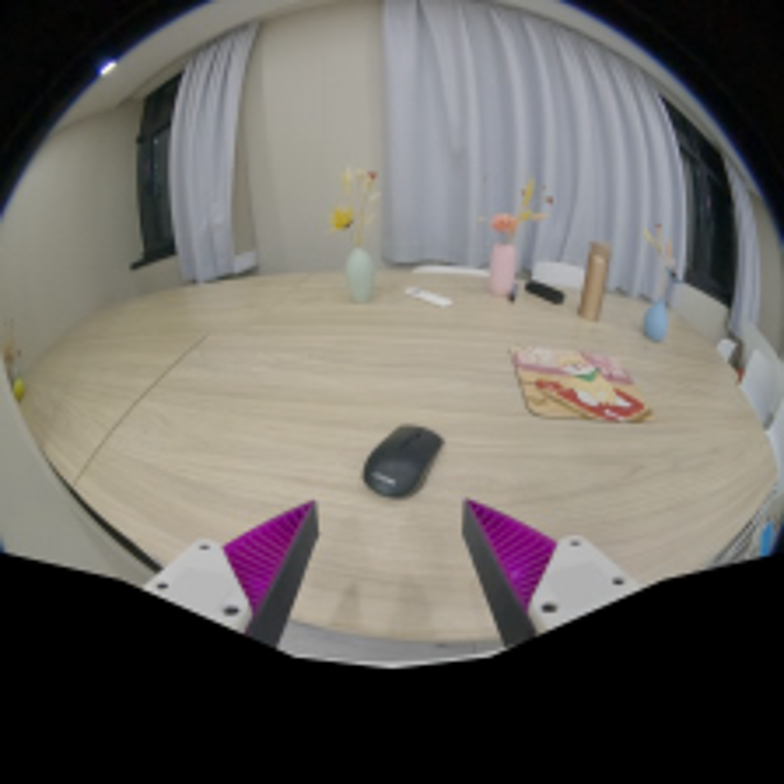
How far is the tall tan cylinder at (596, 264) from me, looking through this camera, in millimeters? 592 millimeters
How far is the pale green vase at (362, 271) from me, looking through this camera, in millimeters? 675 millimeters
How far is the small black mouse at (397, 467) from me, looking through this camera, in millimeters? 297 millimeters
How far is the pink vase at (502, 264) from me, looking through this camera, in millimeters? 723 millimeters
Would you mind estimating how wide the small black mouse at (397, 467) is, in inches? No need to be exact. 2 inches
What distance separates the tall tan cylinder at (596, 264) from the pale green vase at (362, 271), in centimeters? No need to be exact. 59 centimeters
